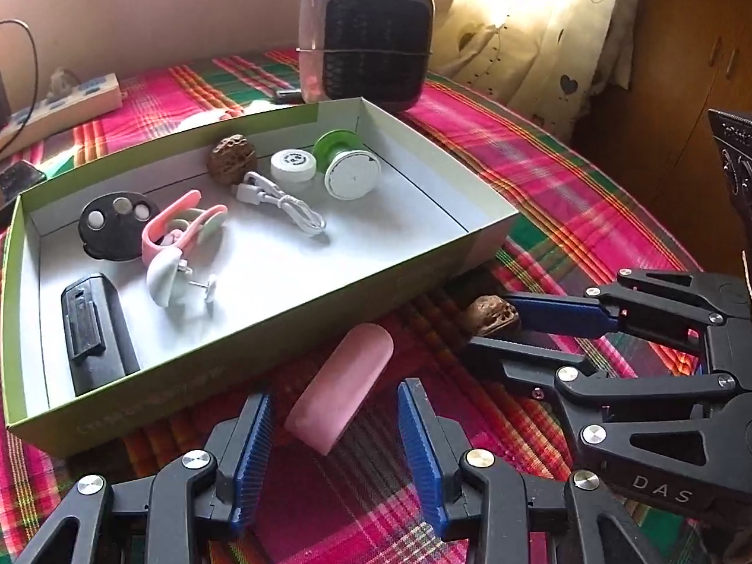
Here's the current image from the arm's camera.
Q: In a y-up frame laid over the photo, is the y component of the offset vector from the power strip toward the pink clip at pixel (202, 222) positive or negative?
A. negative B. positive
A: A
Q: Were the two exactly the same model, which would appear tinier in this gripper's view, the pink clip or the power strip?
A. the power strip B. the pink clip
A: A
